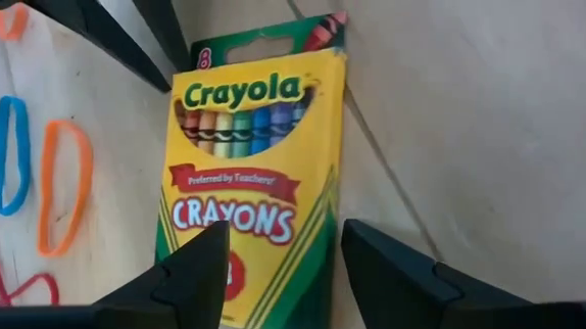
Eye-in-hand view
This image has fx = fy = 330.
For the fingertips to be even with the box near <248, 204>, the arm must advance 14 millimeters.
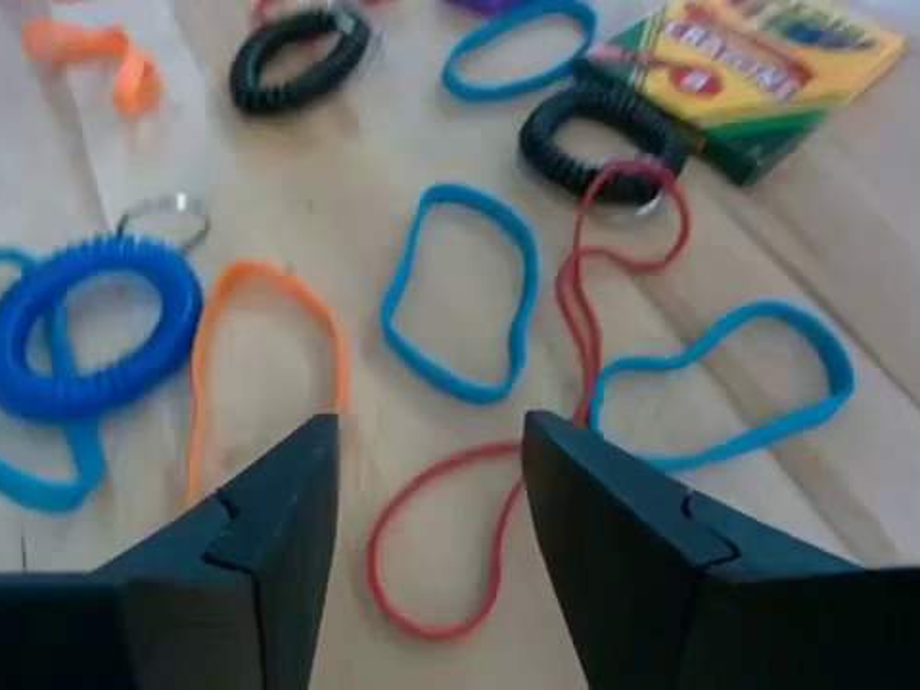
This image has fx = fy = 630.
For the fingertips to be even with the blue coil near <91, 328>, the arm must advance 58 millimeters.
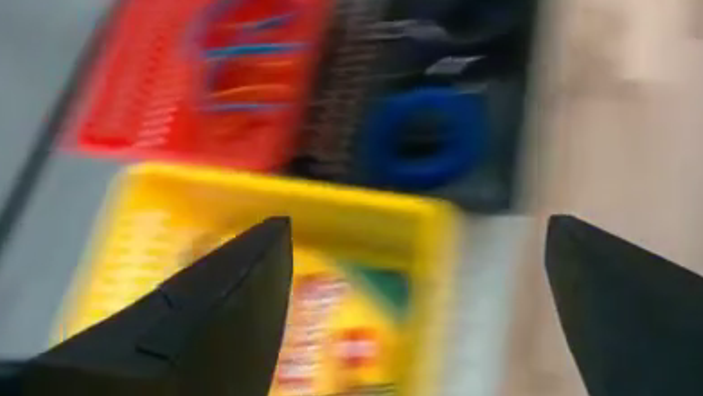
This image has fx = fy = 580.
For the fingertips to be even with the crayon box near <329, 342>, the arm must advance 116 millimeters.
